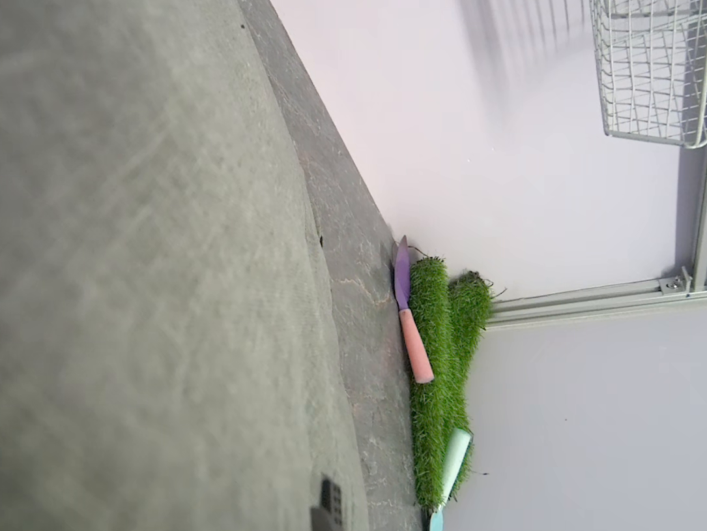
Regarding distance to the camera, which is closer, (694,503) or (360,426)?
(360,426)

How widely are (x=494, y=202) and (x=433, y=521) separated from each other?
0.433 metres

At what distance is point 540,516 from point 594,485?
87 mm

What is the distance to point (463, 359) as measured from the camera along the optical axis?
831 mm

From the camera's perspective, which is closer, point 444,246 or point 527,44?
point 527,44

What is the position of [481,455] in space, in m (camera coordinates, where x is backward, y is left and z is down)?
(-0.783, -0.205, 0.299)

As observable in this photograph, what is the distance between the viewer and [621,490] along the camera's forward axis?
700 millimetres

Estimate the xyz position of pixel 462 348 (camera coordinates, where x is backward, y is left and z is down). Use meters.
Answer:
(-0.825, -0.182, 0.138)

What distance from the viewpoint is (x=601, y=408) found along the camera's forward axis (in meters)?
0.767

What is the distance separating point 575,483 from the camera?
0.721 metres

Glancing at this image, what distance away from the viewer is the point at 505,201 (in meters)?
0.701

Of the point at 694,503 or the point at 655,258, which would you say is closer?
the point at 694,503

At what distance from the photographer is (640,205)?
70.0 cm

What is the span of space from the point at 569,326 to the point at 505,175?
12.88 inches

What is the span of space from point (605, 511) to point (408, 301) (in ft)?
1.252

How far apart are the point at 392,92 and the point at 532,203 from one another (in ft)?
0.894

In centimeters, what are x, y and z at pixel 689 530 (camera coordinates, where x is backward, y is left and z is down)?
(-65.6, -42.0, 32.3)

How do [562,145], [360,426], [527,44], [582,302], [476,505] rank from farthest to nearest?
[582,302] → [476,505] → [562,145] → [527,44] → [360,426]

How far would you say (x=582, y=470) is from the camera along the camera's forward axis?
2.386ft

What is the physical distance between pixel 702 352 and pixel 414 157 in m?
0.510

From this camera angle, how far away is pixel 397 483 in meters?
0.563

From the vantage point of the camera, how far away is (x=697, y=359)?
761 millimetres

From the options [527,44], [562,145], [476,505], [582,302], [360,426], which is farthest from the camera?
[582,302]
